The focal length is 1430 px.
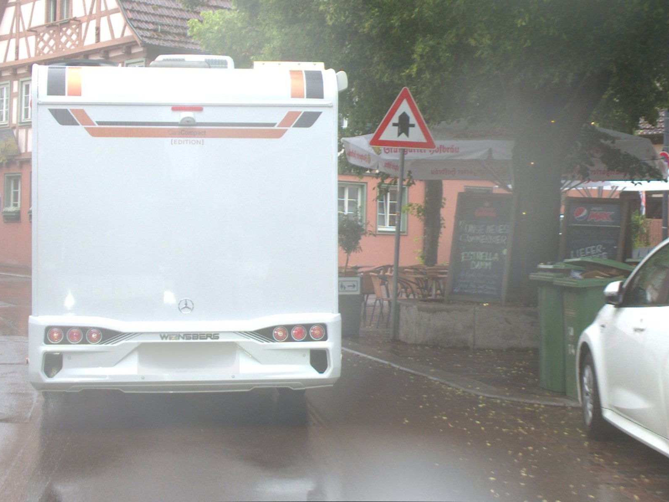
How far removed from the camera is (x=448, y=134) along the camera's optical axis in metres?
17.0

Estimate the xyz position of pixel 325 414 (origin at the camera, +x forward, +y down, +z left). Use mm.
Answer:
(11147, 1261, 70)

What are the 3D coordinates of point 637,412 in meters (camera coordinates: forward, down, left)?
(8.78, 0.98, -1.86)

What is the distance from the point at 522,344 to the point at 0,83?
2722cm

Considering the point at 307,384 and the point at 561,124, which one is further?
the point at 561,124

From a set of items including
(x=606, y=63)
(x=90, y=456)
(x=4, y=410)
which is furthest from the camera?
(x=606, y=63)

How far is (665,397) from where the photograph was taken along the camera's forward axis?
8094mm

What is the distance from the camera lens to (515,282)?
54.3 feet

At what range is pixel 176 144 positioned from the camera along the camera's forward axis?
32.8 ft

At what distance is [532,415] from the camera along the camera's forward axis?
1108 centimetres

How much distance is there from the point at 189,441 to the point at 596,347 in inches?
113

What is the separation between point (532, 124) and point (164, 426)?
28.8 ft

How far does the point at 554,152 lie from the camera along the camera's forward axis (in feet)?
56.7

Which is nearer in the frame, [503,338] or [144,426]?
[144,426]

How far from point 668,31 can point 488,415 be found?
5092 mm

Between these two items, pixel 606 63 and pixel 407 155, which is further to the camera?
pixel 407 155

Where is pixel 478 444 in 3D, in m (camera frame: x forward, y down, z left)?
(9.74, 1.31, -0.98)

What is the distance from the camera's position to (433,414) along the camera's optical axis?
36.4 feet

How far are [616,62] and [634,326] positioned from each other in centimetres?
672

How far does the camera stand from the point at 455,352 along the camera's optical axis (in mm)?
16191

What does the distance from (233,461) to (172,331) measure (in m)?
0.99

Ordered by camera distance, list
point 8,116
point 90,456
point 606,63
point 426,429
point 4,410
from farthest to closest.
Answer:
point 8,116 > point 606,63 > point 4,410 > point 426,429 > point 90,456

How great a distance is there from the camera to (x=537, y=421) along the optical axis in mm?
10762
